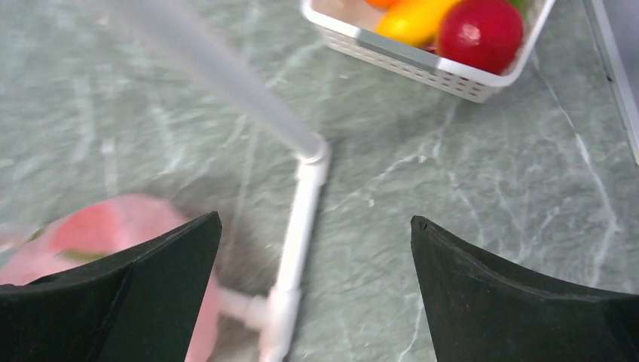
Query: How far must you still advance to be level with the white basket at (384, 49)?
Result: About 20.3 cm.
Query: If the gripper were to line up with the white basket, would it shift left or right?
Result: Confirmed: right.
